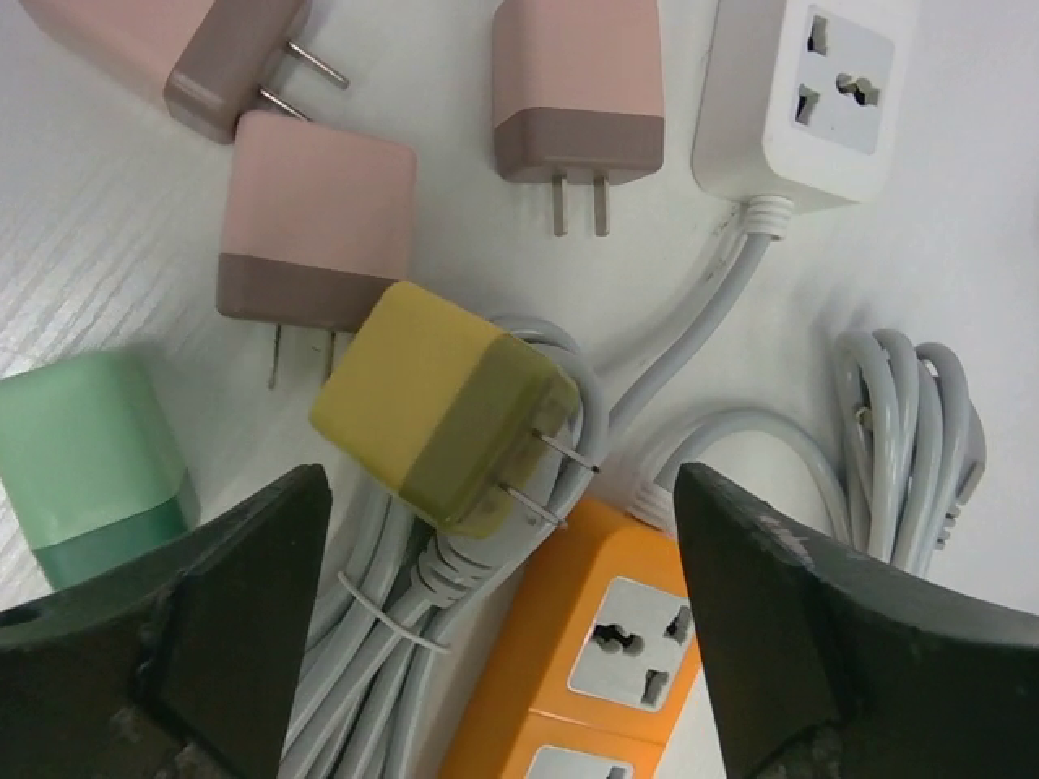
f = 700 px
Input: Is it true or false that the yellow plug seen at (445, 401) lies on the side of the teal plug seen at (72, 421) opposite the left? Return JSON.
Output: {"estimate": "true"}
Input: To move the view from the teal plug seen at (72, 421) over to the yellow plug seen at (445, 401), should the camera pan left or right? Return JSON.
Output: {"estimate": "right"}
